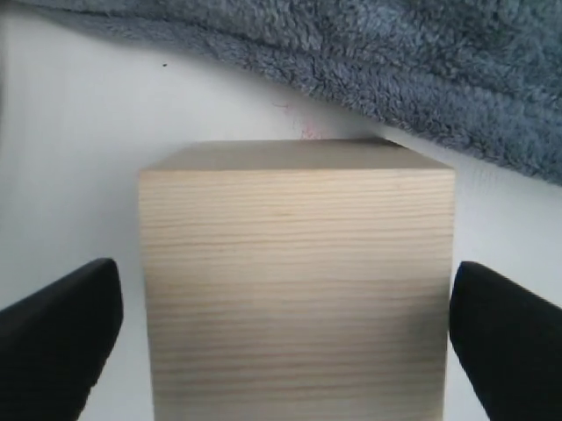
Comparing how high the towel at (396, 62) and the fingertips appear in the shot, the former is higher.
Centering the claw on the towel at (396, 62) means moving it 35 mm to the right and 65 mm up.
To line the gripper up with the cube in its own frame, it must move 15 mm up.
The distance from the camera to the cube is 109 mm.
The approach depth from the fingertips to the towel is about 39 mm.
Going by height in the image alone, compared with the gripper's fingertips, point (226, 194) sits higher.
